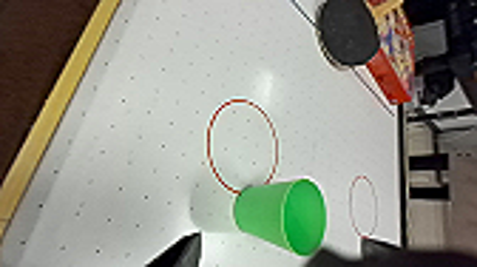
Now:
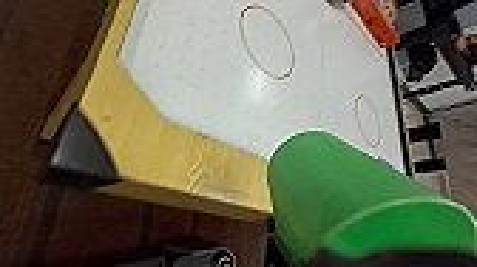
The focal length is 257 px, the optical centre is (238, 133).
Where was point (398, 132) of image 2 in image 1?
[400, 205]
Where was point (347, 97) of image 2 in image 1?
[342, 185]
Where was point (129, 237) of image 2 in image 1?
out of view
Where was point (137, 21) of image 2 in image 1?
[40, 186]
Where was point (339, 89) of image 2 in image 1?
[333, 178]
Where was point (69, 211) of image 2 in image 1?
hidden
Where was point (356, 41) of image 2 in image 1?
[362, 105]
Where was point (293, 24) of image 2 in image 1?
[283, 109]
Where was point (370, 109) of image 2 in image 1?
[369, 189]
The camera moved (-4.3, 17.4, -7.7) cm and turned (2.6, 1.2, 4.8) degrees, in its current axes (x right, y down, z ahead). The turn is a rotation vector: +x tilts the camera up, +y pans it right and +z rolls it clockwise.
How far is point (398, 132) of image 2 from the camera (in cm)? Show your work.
In image 1: (400, 205)
Lens distortion: small
With the camera's turn undone = (400, 205) rotated by (-2.6, -1.2, -4.8) degrees = (400, 203)
Disparity in y = 203 - 132 = 71 px
Pixels from centre = 203 - 133 = 70 px
Depth = (focal length · move down - pixels from centre · move ahead) / disparity = (257 · 17.4 - 70 · (-7.7)) / 71 = (4471.8 - (-539)) / 71 = 5010.8 / 71 = 70.6 cm
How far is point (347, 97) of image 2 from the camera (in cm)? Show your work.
In image 1: (342, 185)
Lens distortion: small
With the camera's turn undone = (342, 185) rotated by (-2.6, -1.2, -4.8) degrees = (341, 188)
Disparity in y = 188 - 97 = 91 px
Pixels from centre = 188 - 133 = 55 px
Depth = (focal length · move down - pixels from centre · move ahead) / disparity = (257 · 17.4 - 55 · (-7.7)) / 91 = (4471.8 - (-423.5)) / 91 = 4895.3 / 91 = 53.8 cm
